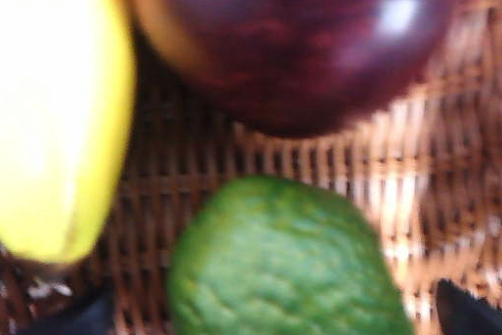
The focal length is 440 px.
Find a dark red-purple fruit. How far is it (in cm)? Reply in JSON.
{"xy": [299, 36], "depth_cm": 7.2}
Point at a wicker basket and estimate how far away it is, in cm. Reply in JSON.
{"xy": [464, 147], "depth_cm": 13.8}
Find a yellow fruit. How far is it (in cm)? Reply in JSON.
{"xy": [38, 100], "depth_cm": 8.7}
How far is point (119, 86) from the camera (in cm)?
9.6
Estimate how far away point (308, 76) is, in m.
0.077
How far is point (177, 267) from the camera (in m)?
0.093
